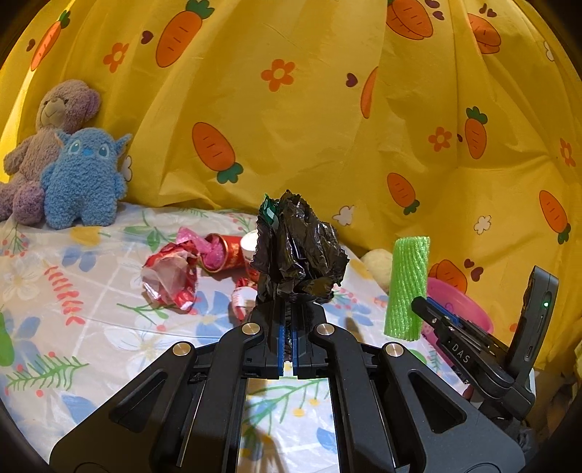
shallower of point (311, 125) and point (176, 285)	Point (176, 285).
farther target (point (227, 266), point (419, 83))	Point (419, 83).
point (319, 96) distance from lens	39.4 cm.
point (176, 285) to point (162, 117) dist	29.8 cm.
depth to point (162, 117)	31.5 cm.
